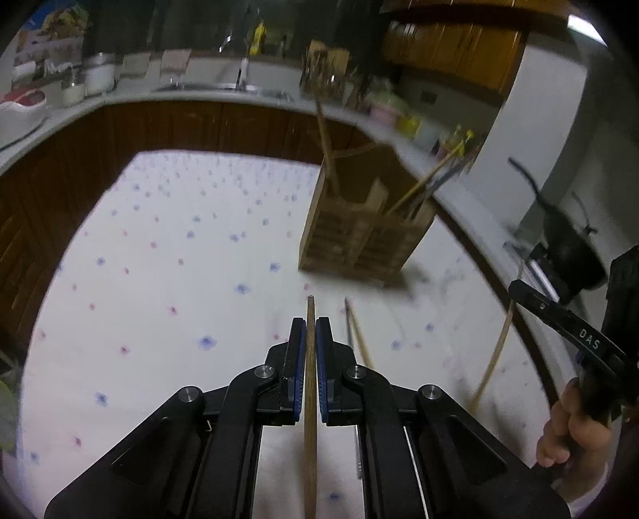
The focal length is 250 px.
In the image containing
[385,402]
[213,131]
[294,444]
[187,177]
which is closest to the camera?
[385,402]

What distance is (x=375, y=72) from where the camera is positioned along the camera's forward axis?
1447 mm

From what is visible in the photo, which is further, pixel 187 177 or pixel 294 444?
pixel 187 177

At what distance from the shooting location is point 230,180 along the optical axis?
44.7cm

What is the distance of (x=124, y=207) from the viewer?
31.6 cm

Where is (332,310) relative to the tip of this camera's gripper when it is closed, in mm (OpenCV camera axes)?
(27, 20, 171)

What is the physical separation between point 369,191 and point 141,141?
124.2 centimetres

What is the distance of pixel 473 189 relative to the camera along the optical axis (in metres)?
0.808

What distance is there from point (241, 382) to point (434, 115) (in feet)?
5.621

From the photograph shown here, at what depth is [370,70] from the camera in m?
1.429

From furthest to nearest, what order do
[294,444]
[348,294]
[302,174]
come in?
1. [302,174]
2. [348,294]
3. [294,444]

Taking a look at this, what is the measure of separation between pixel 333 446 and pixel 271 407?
17.8 cm

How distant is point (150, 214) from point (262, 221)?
186 mm

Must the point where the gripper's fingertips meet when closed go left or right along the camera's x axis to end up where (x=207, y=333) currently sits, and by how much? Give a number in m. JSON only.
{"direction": "left", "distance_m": 0.106}

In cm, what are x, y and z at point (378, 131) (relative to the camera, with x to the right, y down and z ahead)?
(34.9, -68.1, 108.6)

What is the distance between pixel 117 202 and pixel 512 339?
30.60 inches

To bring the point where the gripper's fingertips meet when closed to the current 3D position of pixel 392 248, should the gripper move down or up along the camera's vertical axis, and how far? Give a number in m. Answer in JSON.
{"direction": "up", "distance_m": 0.058}

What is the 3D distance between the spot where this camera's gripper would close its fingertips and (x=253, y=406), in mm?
70

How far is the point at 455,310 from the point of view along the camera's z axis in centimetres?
36.0

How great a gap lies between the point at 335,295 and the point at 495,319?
342 mm

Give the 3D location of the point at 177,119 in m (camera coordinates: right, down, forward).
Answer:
(-0.645, -0.711, 0.916)

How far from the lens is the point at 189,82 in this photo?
112.4 cm

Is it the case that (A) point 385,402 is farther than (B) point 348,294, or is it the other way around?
(B) point 348,294

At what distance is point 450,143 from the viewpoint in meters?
1.035

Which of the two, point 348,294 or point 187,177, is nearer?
point 348,294

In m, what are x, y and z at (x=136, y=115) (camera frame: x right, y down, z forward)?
(-0.860, -0.747, 0.816)

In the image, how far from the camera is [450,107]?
42.15 inches
